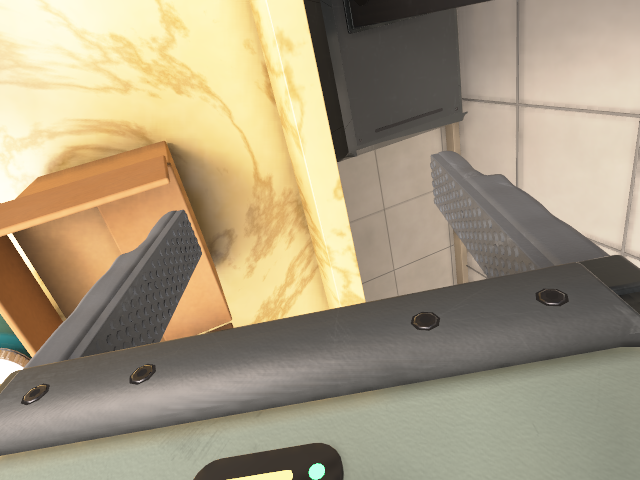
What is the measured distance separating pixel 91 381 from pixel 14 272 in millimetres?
323

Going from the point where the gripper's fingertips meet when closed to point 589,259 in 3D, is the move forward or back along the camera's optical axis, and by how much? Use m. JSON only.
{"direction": "back", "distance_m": 0.096}

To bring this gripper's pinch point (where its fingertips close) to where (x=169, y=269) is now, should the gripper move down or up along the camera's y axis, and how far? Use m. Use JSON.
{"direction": "down", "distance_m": 0.027}

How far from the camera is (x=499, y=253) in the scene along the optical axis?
113 mm

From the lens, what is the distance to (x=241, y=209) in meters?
0.539

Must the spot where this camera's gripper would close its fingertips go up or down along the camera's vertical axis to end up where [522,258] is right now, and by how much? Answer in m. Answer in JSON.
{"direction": "down", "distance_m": 0.020}

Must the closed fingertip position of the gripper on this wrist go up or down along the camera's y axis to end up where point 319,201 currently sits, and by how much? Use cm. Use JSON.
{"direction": "up", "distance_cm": 3.2}

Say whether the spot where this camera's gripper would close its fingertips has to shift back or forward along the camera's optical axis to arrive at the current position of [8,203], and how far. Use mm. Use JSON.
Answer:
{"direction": "forward", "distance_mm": 134}

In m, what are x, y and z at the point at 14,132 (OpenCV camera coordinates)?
(-0.316, -0.111, 0.420)

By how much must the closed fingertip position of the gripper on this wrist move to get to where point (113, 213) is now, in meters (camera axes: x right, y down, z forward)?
(-0.176, -0.008, 0.170)

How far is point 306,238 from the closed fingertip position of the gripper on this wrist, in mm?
406

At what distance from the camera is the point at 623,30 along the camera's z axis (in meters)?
0.942

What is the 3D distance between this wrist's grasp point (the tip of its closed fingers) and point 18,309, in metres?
0.267

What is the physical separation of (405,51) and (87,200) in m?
1.117

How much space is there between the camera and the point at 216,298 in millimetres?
421

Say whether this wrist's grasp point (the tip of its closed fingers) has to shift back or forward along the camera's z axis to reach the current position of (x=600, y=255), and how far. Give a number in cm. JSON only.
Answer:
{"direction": "back", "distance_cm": 9.5}

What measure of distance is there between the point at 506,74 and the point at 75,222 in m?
1.344

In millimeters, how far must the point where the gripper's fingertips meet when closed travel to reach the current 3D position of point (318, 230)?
349

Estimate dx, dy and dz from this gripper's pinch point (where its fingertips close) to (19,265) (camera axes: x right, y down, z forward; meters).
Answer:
(-0.245, 0.036, 0.152)

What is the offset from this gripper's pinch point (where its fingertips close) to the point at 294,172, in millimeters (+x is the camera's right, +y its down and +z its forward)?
(-30, -75, 357)
